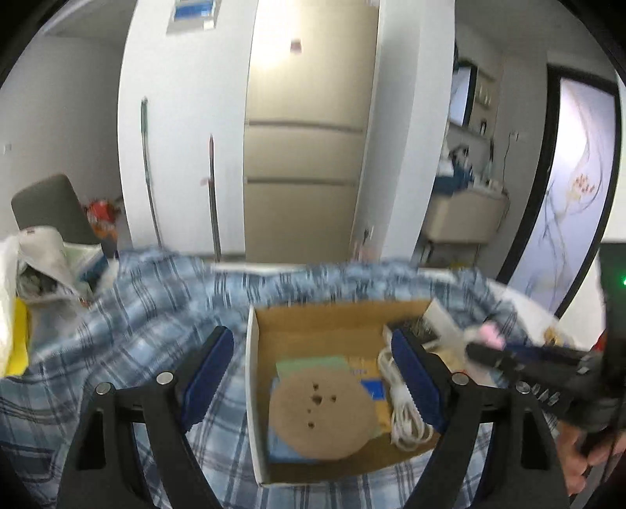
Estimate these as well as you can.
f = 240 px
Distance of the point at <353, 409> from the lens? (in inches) Approximately 6.3 in.
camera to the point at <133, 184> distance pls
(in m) Approximately 1.225 m.
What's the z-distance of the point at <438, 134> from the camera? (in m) Approximately 1.035 m.
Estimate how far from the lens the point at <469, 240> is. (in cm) Approximately 148.4 cm.
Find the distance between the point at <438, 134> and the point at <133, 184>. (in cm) Approximately 190.3 cm.
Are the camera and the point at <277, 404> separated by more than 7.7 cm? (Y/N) Y.
